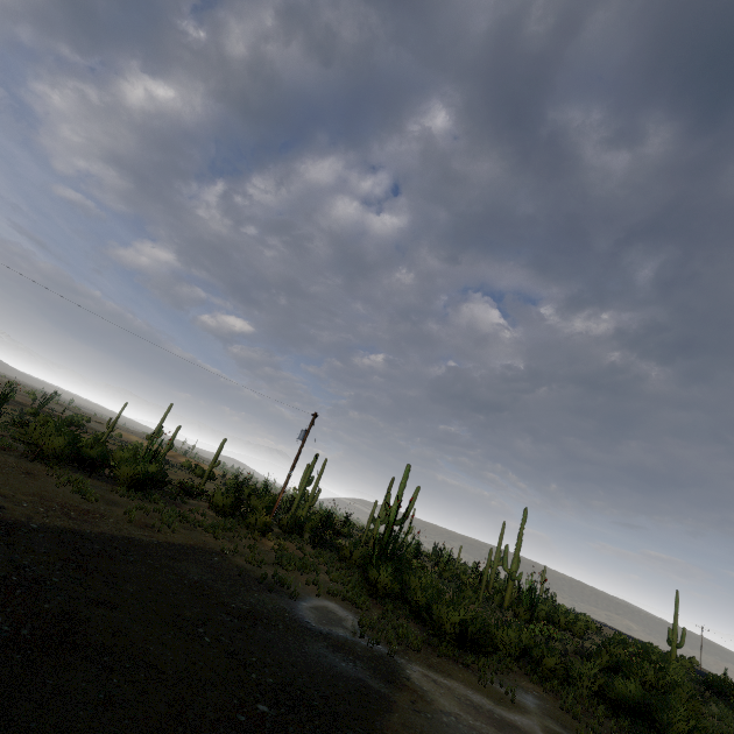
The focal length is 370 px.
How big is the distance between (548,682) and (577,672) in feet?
5.63

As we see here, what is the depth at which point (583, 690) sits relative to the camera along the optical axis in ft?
50.6

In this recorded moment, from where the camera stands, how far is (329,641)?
996cm

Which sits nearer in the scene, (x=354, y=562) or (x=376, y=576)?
(x=376, y=576)

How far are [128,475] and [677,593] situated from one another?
5305cm

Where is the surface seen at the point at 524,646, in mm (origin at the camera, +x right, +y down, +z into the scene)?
(7165, 12700, 16829)

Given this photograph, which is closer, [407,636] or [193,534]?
[407,636]

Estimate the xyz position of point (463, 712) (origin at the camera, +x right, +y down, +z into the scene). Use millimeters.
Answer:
(2336, 8407, 8997)

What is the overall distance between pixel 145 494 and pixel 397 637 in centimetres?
1488

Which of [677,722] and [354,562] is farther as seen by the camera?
[354,562]

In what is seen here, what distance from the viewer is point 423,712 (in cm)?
807

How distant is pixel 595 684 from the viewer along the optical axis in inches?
609

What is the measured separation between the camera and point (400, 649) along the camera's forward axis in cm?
1194

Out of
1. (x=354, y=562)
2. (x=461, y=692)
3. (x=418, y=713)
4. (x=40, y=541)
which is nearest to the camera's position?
(x=418, y=713)

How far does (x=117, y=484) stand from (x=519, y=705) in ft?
67.3

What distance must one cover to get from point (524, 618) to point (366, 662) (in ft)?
103

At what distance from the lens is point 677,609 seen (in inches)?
1534

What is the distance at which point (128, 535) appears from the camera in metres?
12.1

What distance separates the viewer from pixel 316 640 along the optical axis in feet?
31.7

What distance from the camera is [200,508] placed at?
22672mm

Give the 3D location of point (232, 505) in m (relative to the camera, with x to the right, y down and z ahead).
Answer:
(-8.05, 8.33, 22.28)

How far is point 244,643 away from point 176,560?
4894 millimetres

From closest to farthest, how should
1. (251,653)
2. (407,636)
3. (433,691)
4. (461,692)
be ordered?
1. (251,653)
2. (433,691)
3. (461,692)
4. (407,636)
